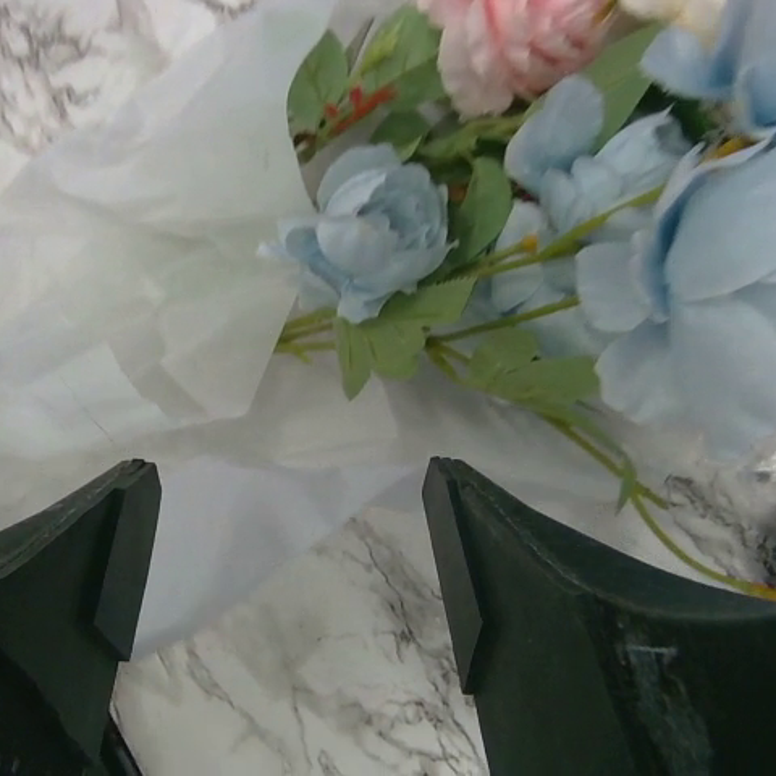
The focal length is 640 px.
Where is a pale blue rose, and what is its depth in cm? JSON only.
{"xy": [707, 298], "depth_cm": 12.1}
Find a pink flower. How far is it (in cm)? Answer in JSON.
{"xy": [506, 49], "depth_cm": 19.7}
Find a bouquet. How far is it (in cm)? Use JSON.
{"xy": [513, 238], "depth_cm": 20.2}
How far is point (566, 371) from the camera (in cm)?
17.7
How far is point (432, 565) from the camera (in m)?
0.276
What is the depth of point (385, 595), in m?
0.286
